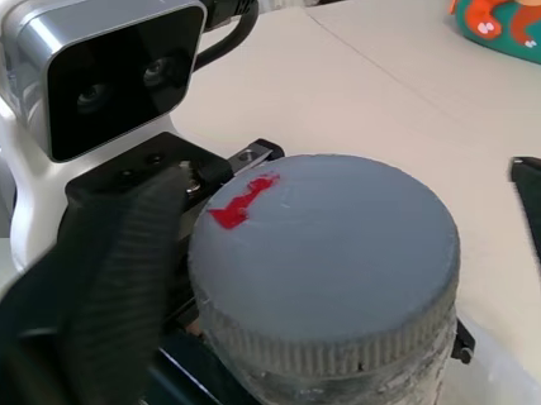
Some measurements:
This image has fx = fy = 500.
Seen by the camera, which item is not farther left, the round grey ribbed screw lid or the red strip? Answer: the round grey ribbed screw lid
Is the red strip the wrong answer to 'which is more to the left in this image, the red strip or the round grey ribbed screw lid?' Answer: no
